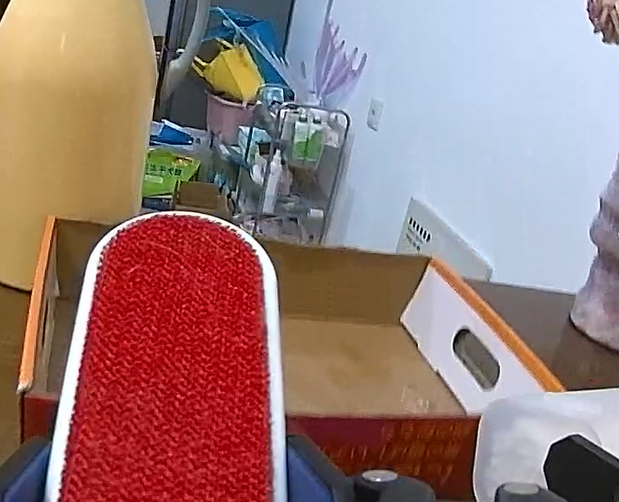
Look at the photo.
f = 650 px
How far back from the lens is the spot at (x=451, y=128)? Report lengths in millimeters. 1554mm
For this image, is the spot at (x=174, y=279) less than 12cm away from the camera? No
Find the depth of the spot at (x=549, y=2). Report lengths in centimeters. 118.9cm
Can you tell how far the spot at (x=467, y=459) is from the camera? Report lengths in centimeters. 36.3cm
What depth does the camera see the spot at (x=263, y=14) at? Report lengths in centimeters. 295.0cm
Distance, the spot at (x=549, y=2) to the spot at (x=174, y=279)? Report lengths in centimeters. 126.1cm
